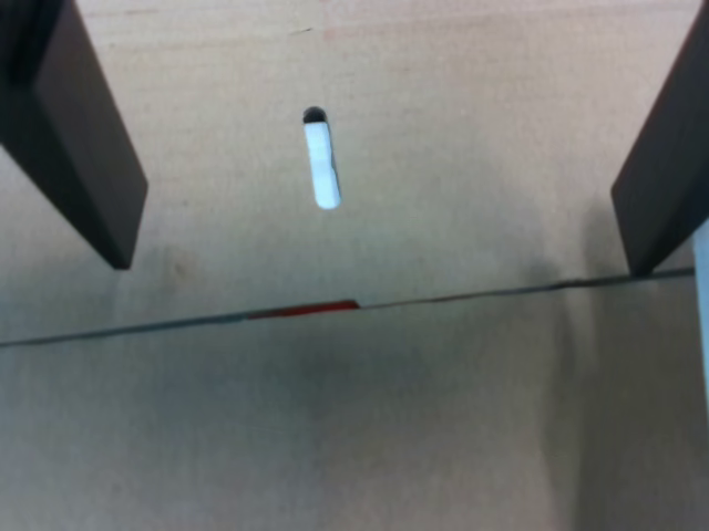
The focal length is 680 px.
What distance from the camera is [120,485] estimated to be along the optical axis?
11.0 cm

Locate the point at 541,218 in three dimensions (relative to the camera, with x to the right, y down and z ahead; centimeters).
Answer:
(3.7, -0.9, 13.9)

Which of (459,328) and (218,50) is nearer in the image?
(459,328)

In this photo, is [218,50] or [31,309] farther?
[218,50]

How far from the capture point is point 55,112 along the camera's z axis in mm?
86

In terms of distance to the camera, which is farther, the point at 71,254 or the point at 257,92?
the point at 257,92

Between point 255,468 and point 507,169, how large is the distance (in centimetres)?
7.9

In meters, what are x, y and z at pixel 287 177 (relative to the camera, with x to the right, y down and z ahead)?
(-0.015, -0.018, 0.142)

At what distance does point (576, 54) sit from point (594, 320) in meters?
0.070

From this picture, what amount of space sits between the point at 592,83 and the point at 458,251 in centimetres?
5.8

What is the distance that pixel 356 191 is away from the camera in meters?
0.141

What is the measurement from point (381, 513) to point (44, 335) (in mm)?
66

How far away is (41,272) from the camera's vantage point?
12.8cm

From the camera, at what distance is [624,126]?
0.152 meters

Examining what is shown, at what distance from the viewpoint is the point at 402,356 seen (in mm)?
122

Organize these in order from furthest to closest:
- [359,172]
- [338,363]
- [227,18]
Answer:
1. [227,18]
2. [359,172]
3. [338,363]

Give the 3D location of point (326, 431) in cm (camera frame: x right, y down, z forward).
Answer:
(-0.5, 2.8, 11.5)

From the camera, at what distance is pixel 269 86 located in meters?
0.155

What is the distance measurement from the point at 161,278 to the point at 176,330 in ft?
0.038

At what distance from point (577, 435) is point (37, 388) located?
0.092 m

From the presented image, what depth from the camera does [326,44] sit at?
0.162m

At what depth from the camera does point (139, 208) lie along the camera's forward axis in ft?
0.388

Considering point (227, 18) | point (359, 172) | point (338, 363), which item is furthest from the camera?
point (227, 18)
